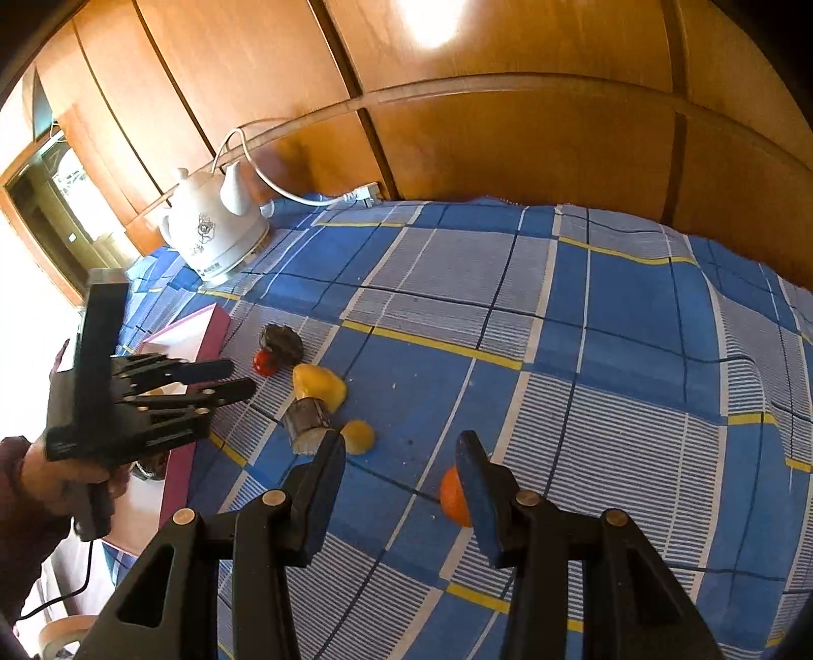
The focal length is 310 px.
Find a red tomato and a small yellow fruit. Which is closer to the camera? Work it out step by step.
Red tomato: pixel (267, 365), depth: about 26.3 cm
Small yellow fruit: pixel (360, 436), depth: about 20.0 cm
Depths: 20.0 < 26.3
Closer to the camera: small yellow fruit
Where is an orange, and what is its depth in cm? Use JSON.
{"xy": [452, 502], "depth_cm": 15.1}
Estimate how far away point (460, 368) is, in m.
0.229
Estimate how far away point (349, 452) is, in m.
0.204
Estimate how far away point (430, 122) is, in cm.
30.6
